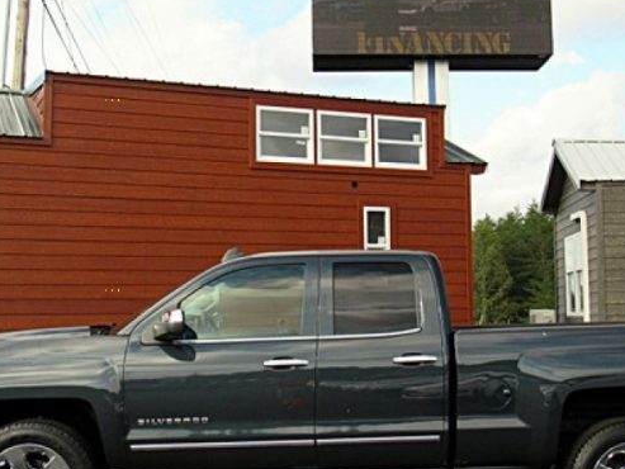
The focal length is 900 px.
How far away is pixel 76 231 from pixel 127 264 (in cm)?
82

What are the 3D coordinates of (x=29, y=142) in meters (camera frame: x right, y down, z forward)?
(-3.78, -1.23, 12.23)

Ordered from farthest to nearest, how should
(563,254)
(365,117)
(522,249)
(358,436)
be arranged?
(522,249) → (563,254) → (365,117) → (358,436)

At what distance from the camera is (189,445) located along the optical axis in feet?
18.2

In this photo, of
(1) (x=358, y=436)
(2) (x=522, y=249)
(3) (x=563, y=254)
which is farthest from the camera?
(2) (x=522, y=249)

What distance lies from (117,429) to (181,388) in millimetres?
467

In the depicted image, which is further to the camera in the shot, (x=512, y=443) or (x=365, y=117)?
(x=365, y=117)

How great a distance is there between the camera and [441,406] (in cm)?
554

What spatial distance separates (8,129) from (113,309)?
9.48 feet

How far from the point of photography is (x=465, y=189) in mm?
14796

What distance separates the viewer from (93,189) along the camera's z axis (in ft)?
41.4

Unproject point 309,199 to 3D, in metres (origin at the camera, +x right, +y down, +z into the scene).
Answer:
(-0.04, -0.54, 13.80)

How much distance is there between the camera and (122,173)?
504 inches

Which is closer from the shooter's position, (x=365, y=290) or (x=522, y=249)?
(x=365, y=290)

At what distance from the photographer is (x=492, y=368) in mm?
5587

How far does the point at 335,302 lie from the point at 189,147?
786 cm

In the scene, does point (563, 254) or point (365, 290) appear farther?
point (563, 254)

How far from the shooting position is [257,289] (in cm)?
592

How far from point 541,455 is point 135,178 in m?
8.60

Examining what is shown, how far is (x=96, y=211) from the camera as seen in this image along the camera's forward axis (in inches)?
495

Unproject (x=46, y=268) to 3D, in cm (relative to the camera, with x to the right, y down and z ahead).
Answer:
(-354, 45, 1220)

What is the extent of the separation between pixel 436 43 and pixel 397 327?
1944 centimetres

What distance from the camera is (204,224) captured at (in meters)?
13.2
